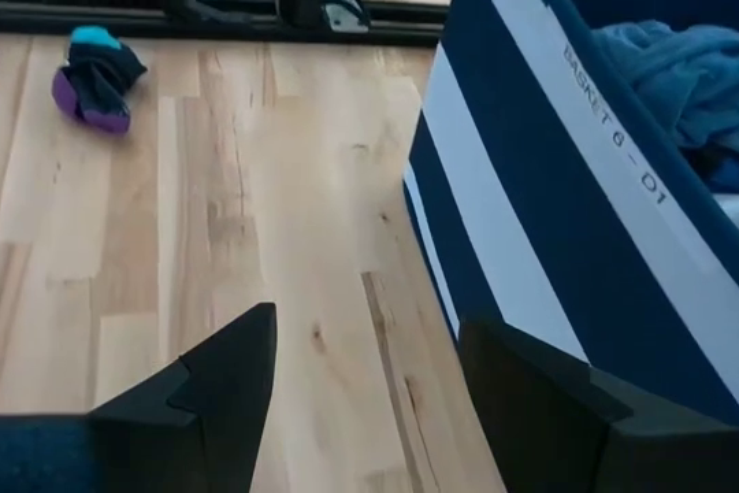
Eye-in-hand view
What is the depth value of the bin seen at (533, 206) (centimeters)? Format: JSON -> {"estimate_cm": 25.6}
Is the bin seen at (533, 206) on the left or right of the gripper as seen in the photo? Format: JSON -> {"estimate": "right"}
